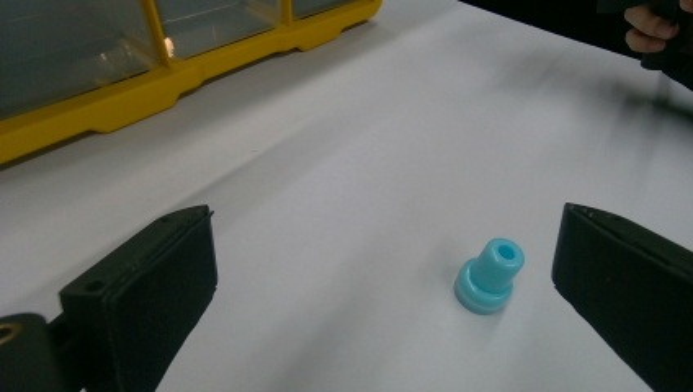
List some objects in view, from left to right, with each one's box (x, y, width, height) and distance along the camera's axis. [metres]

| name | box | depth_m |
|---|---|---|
| yellow storage box | [0, 0, 382, 163] | 0.215 |
| light blue plastic part | [454, 238, 71, 76] | 0.166 |

